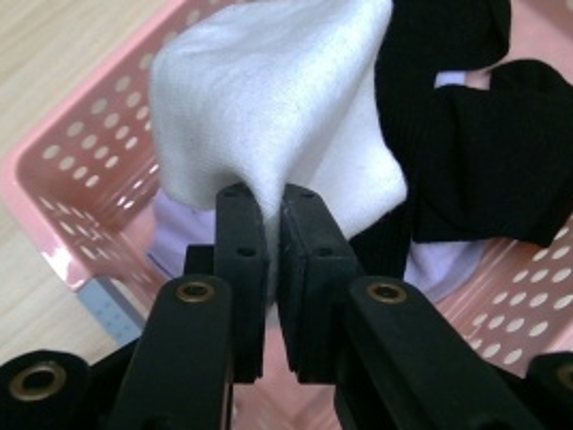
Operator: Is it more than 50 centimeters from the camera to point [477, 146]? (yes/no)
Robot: no
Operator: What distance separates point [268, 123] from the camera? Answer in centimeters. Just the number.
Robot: 10
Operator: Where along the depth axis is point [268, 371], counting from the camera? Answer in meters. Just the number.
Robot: 0.25
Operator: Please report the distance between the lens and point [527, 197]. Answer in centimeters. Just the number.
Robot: 24
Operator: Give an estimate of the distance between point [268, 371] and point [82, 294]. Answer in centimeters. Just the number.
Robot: 12
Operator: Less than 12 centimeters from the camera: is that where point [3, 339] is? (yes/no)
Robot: no
